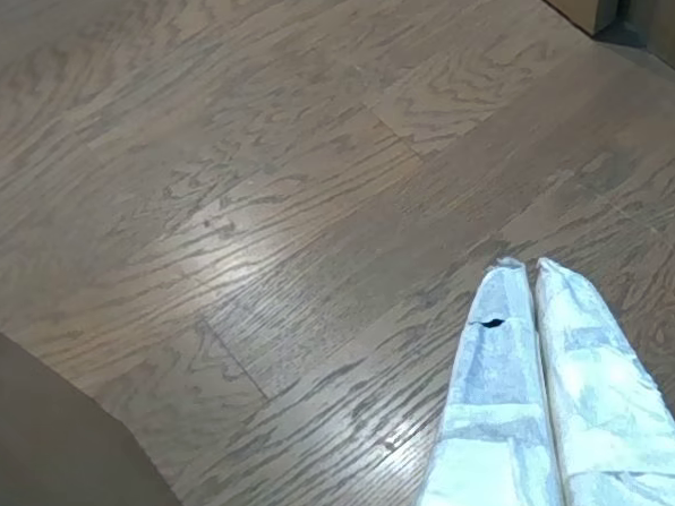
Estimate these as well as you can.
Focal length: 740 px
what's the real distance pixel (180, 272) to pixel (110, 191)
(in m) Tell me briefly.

Approximately 0.161 m.

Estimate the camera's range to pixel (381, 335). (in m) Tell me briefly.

About 0.817 m.

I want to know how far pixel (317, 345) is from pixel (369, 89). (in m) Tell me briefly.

I get 0.377 m.

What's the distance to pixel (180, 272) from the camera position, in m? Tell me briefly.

I'd estimate 0.906 m.

